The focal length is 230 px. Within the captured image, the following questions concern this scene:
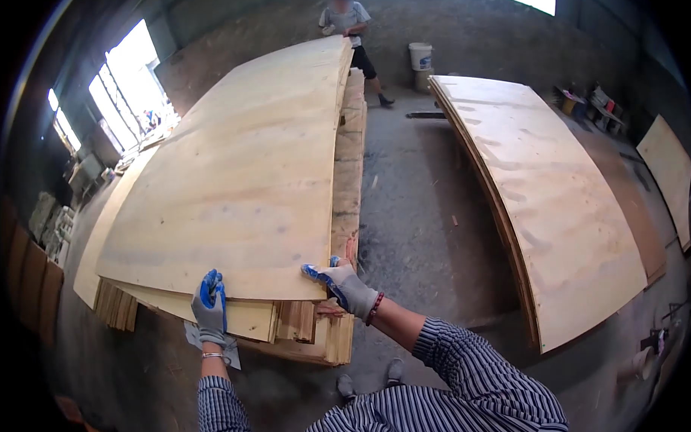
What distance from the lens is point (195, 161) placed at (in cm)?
79.7

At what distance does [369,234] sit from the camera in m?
1.65

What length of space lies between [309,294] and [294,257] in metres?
0.09

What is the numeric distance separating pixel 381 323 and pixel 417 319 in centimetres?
6.3

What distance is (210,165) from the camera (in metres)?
0.75

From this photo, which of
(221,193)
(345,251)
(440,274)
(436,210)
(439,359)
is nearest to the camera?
(439,359)

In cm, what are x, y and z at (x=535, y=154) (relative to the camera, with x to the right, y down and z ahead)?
(130.9, -42.3, 115.9)

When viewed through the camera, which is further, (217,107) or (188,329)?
(217,107)

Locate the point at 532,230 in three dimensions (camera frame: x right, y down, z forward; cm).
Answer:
(96.4, 8.1, 90.5)

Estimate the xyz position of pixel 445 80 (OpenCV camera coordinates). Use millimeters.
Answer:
(975, -1338, 1847)

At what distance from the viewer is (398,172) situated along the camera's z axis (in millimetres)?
1967

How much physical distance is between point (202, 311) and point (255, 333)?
12.1 cm

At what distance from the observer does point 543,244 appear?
0.88 m

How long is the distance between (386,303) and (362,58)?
2.68 m

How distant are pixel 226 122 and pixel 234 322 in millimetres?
905

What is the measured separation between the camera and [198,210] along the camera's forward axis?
62.7 cm

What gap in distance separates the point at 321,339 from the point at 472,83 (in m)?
2.46

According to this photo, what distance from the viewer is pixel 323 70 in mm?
1070

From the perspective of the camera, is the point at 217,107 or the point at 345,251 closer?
the point at 345,251

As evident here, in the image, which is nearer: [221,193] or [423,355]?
[423,355]

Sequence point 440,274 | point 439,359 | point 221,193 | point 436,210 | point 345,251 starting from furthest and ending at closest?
point 436,210, point 440,274, point 345,251, point 221,193, point 439,359

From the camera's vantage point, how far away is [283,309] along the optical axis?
51.8 cm

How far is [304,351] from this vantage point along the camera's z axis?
0.69m
